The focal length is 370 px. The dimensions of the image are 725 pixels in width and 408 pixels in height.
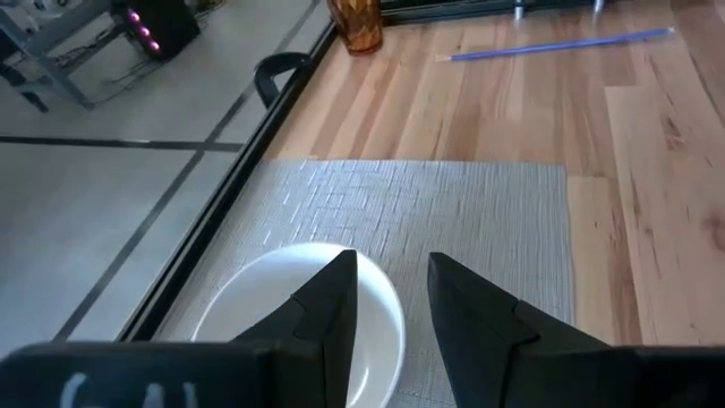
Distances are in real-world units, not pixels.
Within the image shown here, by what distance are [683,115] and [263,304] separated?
457mm

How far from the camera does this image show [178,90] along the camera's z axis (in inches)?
112.70

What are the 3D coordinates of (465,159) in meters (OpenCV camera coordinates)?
(0.113, -0.054, 0.413)

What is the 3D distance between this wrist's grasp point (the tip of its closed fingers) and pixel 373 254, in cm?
25.2

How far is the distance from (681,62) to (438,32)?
0.332m

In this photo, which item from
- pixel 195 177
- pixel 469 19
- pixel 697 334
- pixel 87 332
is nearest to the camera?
pixel 697 334

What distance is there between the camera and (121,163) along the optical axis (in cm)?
236.9

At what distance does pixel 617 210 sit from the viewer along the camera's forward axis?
32.8cm

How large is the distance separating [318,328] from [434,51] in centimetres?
59.0

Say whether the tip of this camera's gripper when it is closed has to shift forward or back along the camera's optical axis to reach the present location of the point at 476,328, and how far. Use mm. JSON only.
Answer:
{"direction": "back", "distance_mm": 37}

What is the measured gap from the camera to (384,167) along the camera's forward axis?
0.435 m

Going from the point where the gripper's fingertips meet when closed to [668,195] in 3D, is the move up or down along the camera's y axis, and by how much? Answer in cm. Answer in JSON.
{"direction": "up", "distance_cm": 3.0}

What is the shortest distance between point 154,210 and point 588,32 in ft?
6.815

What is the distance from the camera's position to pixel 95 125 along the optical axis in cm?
282.0

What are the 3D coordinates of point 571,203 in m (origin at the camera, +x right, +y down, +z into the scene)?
(0.195, -0.004, 0.344)

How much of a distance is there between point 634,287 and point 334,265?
0.293 m

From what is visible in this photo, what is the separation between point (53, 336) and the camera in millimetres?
1578

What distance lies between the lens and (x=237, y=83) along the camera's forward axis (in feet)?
8.858

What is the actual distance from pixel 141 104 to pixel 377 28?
2.907 metres

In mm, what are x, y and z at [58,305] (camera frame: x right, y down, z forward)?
(-1426, 456, 1687)

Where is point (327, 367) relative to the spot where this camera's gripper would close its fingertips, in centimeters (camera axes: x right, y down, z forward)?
(-1.6, 0.7, -5.0)

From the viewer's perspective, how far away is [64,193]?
230.2 centimetres

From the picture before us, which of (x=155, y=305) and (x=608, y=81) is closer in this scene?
(x=155, y=305)

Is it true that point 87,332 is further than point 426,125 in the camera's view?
Yes

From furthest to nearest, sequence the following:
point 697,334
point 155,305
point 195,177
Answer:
1. point 195,177
2. point 155,305
3. point 697,334

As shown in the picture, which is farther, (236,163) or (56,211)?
(56,211)

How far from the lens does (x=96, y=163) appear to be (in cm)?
244.2
